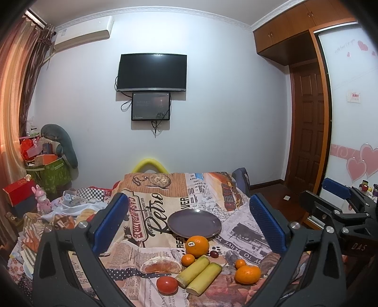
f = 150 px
The peeled pomelo wedge located at (161, 265) lies at a distance from the spot at (117, 52) of about 72.1in.
In camera coordinates, the small tangerine located at (188, 260) has a depth of 11.8in.
Of the TV located at (152, 72) and the printed tablecloth located at (151, 203), the shallower in depth is the printed tablecloth.
The z-distance from the camera to the peeled pomelo wedge located at (161, 265) is 10.9in.
The wooden door located at (307, 122) lies at roughly 61.3in from the camera.
Relative to the spot at (105, 260), the spot at (269, 141) is further back by 64.0in.
In camera coordinates, the dark date located at (214, 254) has a depth of 13.0in.
The depth at the empty grey plate located at (194, 223) is 19.7in.
